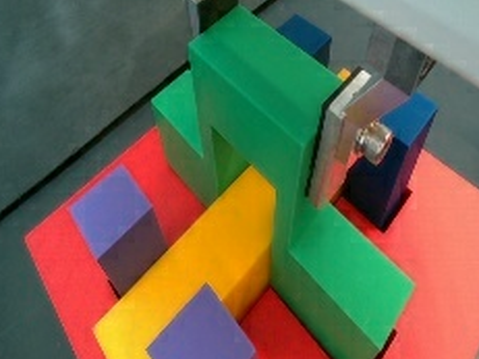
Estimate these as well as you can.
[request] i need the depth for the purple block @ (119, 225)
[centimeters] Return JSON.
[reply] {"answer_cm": 14.9}
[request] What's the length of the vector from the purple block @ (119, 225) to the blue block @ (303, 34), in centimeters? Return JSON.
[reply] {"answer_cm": 13.9}
